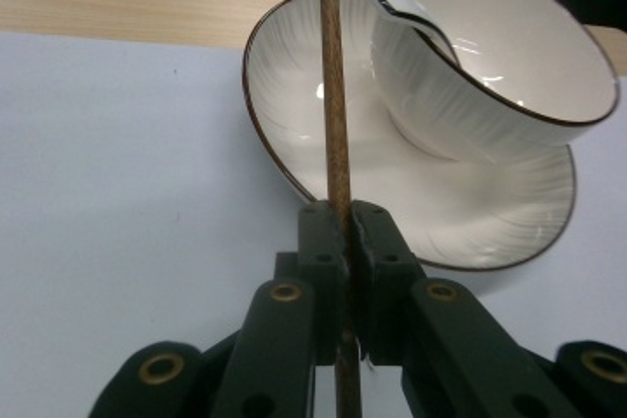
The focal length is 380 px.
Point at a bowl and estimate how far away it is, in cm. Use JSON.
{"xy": [519, 61], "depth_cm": 20.2}
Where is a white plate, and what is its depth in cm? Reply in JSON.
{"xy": [481, 215], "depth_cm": 19.7}
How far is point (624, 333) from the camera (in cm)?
19.6
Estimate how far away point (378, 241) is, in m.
0.081
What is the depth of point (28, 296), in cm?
13.3
